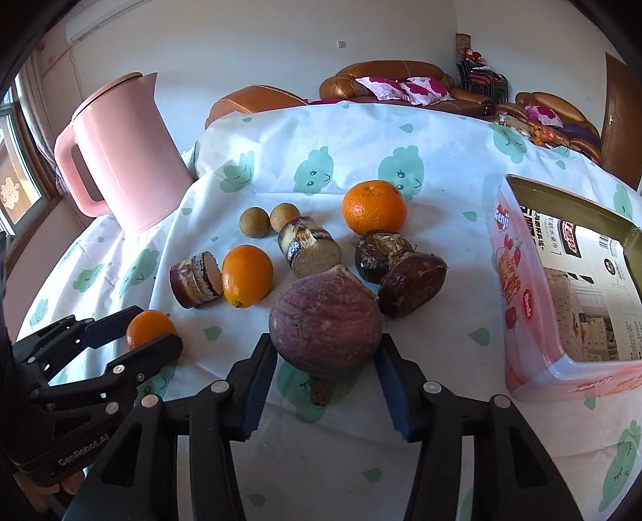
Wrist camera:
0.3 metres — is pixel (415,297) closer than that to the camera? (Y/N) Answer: Y.
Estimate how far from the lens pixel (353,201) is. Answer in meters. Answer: 0.167
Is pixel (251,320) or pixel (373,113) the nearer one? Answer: pixel (251,320)
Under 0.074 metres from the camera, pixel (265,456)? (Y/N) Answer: N.
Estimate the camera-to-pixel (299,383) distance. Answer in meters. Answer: 0.119
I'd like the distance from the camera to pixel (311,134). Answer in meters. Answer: 0.249
